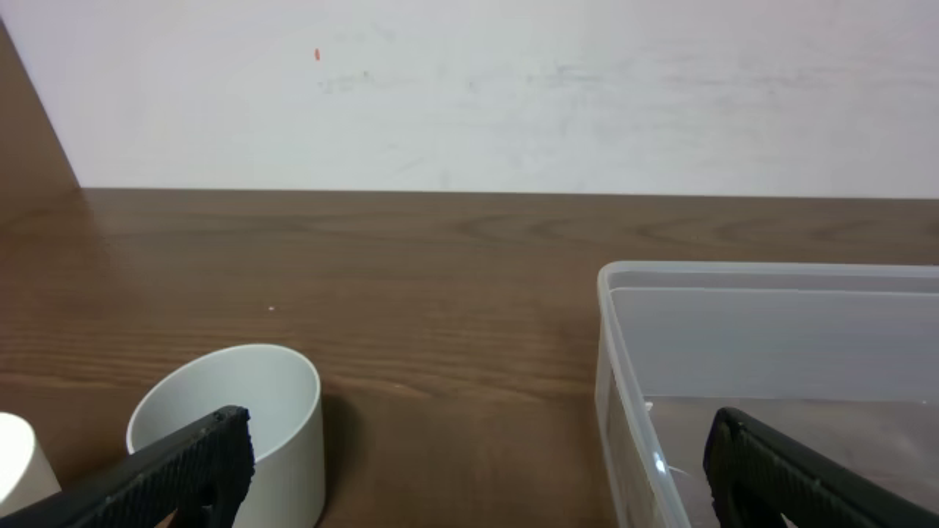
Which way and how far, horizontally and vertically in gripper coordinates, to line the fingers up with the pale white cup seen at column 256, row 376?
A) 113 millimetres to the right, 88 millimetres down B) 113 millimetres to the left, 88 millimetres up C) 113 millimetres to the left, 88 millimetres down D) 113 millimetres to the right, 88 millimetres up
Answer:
C) 113 millimetres to the left, 88 millimetres down
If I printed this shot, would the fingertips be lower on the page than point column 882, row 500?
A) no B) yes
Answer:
A) no
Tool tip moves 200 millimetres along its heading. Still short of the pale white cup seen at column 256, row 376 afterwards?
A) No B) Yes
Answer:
A) No
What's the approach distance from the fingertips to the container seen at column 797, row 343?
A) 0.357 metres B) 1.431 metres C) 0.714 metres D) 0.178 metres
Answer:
D) 0.178 metres
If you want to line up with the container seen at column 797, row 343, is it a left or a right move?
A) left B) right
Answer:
B) right
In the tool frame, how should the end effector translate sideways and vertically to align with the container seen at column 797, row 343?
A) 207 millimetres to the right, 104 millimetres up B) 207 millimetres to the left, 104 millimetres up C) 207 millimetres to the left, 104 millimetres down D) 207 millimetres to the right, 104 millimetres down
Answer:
D) 207 millimetres to the right, 104 millimetres down
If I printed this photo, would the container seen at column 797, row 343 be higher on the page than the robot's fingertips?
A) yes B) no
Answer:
A) yes
